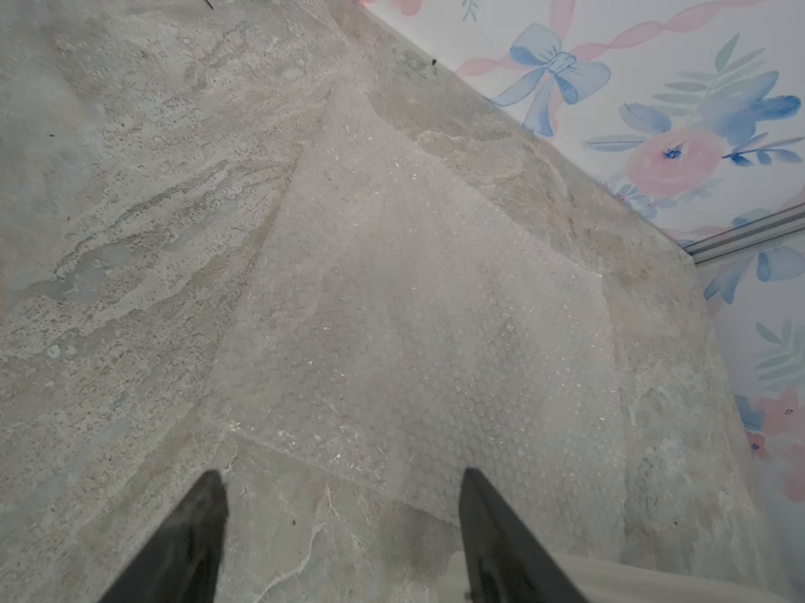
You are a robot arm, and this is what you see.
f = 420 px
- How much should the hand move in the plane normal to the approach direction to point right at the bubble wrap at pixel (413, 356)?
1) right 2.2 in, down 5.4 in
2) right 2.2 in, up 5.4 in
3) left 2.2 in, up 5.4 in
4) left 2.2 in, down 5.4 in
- 1
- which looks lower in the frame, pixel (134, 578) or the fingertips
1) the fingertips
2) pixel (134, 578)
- 2
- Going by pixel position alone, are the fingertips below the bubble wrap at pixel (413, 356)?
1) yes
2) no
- 1
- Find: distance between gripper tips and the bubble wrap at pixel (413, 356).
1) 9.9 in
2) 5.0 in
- 1
